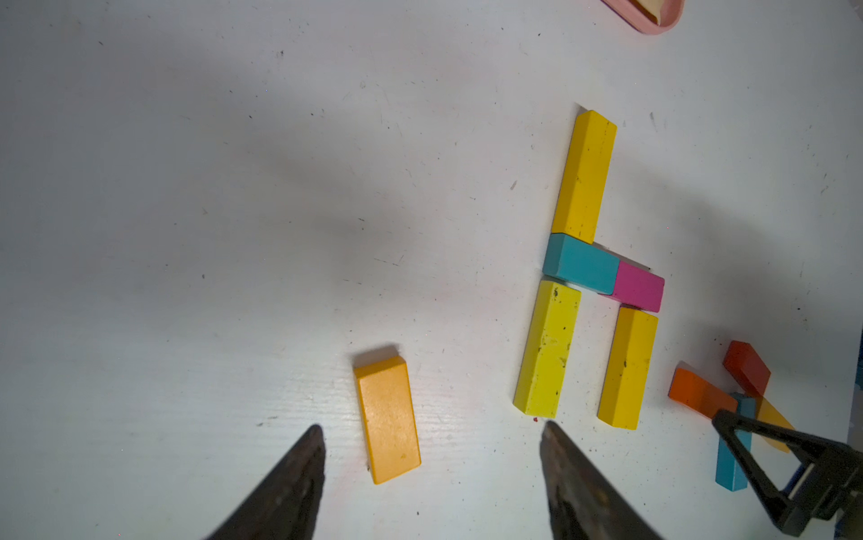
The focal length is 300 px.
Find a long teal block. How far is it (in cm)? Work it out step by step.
Position in the image: (580, 263)
Edges: (574, 283), (588, 244)
Span in the image = √((588 − 574)² + (283 − 244)²) = 41 px
Actual span ≈ 2.9 cm
Distance = focal length × actual span ÷ span in the image = 300 × 2.9 ÷ 41 = 21.2 cm
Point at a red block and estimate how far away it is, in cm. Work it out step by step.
Position in the image: (744, 364)
Edges: (729, 345), (765, 389)
Span in the image = √((765 − 729)² + (389 − 345)²) = 57 px
Actual span ≈ 6.1 cm
Distance = focal length × actual span ÷ span in the image = 300 × 6.1 ÷ 57 = 32.1 cm
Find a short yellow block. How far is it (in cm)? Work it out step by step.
Position in the image: (621, 398)
Edges: (608, 364), (647, 372)
Span in the image = √((647 − 608)² + (372 − 364)²) = 40 px
Actual span ≈ 3.2 cm
Distance = focal length × actual span ÷ span in the image = 300 × 3.2 ÷ 40 = 24.0 cm
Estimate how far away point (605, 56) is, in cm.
24.4
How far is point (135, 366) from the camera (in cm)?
13.9
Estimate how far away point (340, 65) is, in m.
0.169
